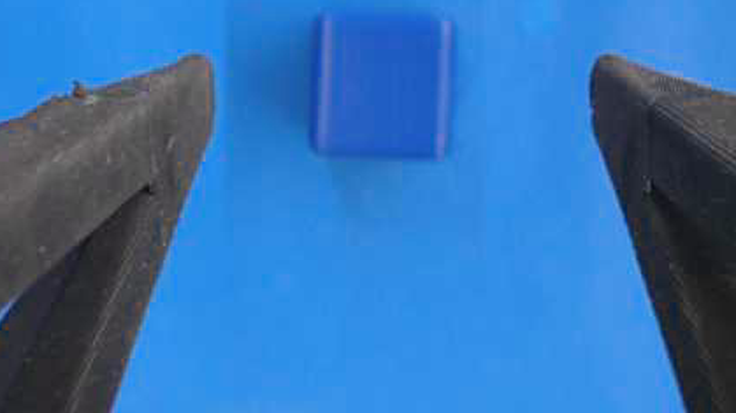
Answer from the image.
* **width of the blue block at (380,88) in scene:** 37 millimetres
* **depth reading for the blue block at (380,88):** 312 millimetres
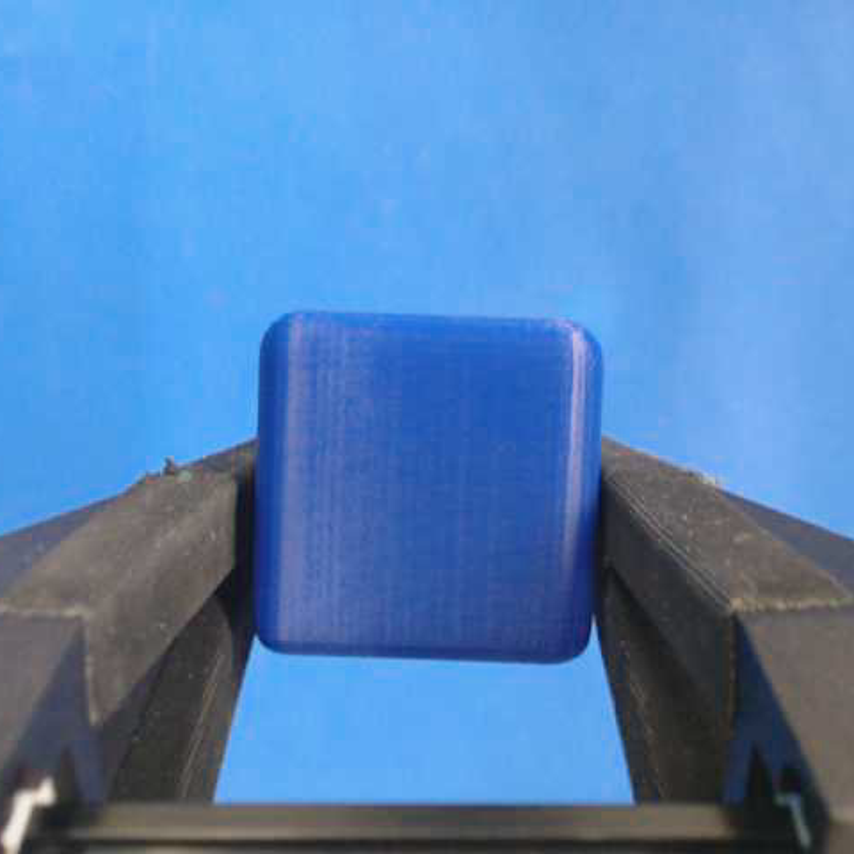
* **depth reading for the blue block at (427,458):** 130 millimetres
